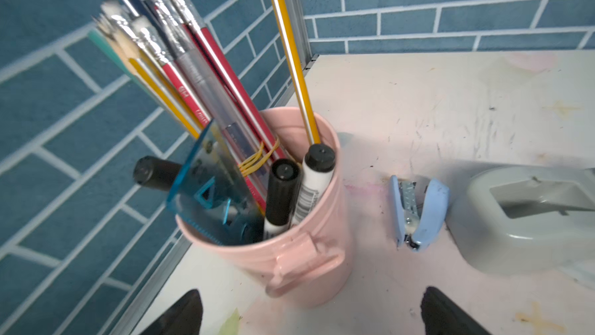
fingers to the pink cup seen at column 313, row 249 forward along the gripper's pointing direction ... 0.6in
